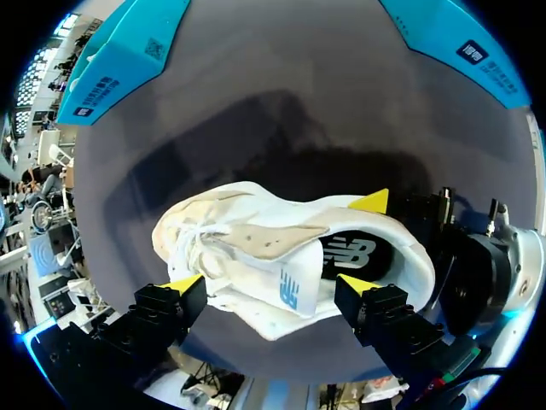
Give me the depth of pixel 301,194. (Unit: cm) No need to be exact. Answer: Depth: 20 cm.
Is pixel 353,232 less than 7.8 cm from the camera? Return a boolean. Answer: False
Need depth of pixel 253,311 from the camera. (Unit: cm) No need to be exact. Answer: About 11 cm from the camera.
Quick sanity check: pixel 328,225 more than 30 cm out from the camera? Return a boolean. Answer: False
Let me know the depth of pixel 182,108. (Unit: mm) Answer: Around 211 mm.
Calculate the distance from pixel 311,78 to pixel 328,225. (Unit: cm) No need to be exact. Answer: Around 18 cm, point to point.
